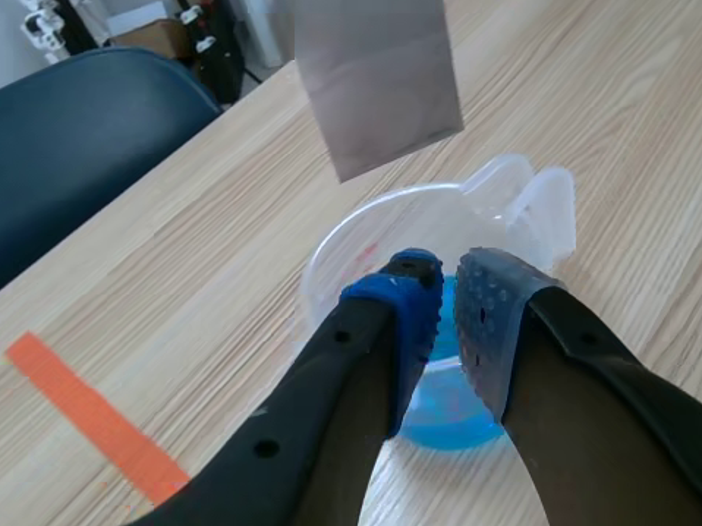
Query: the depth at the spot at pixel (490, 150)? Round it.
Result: Around 39 centimeters.
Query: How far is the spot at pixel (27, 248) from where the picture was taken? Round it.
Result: It's roughly 50 centimeters from the lens.
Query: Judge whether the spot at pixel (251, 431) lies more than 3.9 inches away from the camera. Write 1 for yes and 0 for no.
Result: 0
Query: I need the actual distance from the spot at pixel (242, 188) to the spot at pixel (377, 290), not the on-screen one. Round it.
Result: About 36 centimeters apart.
